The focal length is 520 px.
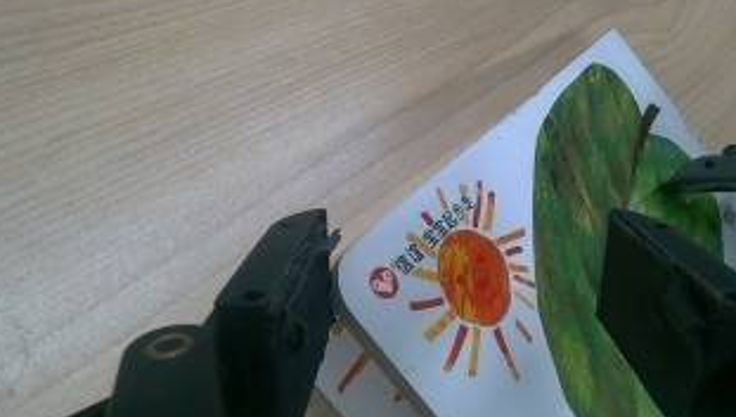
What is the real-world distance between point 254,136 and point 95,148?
0.044 metres

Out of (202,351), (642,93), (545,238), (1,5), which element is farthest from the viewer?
(642,93)

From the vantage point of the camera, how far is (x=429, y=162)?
0.183 m

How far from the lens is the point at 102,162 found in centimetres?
15.1

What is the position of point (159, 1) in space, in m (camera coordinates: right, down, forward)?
(-0.065, -0.065, 0.169)

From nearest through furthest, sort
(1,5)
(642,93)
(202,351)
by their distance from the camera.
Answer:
(202,351)
(1,5)
(642,93)

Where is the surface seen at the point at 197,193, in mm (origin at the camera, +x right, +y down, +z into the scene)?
(-50, -4, 157)

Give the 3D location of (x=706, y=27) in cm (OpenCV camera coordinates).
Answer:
(17.7, -9.5, 25.4)

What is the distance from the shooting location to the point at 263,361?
0.069 metres

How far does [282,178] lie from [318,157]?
0.014 m

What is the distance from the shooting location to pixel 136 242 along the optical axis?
0.148 m

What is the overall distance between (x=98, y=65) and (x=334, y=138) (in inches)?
2.84

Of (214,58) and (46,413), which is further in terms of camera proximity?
(214,58)

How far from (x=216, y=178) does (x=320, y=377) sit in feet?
0.220

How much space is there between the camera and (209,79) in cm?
16.7

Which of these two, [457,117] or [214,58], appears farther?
[457,117]

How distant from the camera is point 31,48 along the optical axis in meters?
0.154

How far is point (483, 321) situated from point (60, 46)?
142 mm

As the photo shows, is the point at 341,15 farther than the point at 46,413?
Yes

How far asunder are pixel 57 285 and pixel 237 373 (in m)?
0.094

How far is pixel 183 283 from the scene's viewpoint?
149mm

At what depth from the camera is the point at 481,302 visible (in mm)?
108

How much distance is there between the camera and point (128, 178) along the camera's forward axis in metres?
0.152
